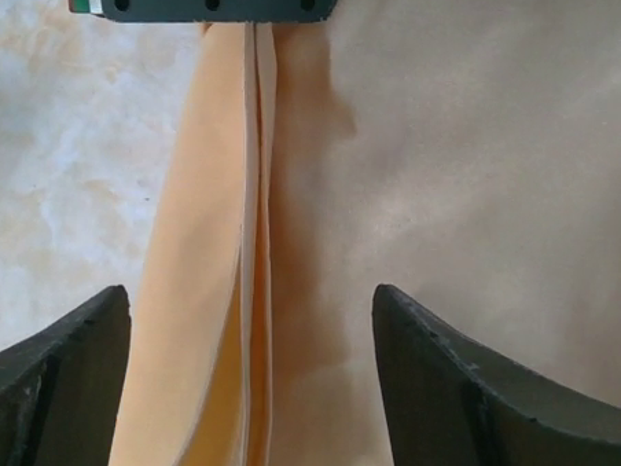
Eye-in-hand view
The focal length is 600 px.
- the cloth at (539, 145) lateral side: Right.
